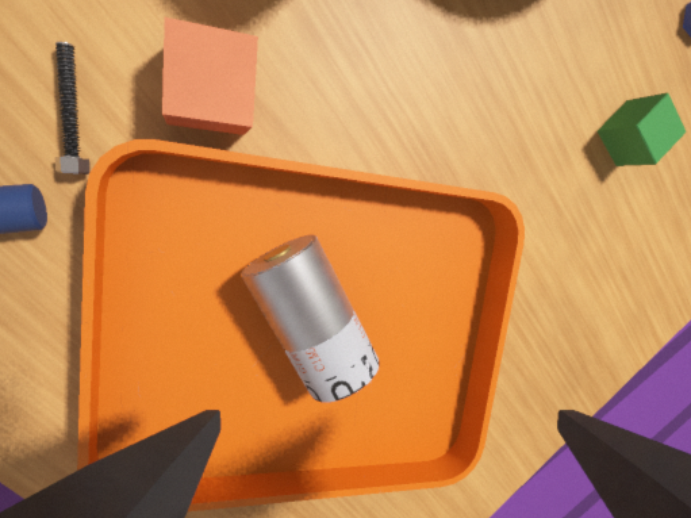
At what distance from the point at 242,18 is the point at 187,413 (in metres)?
0.161

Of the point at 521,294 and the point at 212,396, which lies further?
the point at 521,294

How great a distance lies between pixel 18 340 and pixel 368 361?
0.134m

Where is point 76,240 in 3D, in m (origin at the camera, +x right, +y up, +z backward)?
(-0.102, 0.007, -0.174)

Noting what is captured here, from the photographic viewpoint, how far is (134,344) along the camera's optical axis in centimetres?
18.3

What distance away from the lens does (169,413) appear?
0.191 metres

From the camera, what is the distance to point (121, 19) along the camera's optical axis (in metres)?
0.168

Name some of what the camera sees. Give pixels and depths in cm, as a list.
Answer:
- bolt (69, 112): 16.2 cm
- battery (313, 318): 17.0 cm
- tray (223, 353): 19.5 cm
- cube (208, 77): 15.3 cm

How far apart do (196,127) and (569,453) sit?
0.275 metres

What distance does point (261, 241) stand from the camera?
0.632 feet

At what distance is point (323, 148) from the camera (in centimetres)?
19.8

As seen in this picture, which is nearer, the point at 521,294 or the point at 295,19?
the point at 295,19

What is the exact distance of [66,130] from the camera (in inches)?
6.38

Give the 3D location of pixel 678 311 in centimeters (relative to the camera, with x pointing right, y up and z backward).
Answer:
(20.7, -3.3, -28.2)

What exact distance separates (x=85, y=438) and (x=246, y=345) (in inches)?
2.67

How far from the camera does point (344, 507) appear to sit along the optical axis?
229 millimetres

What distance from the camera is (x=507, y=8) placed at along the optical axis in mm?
214
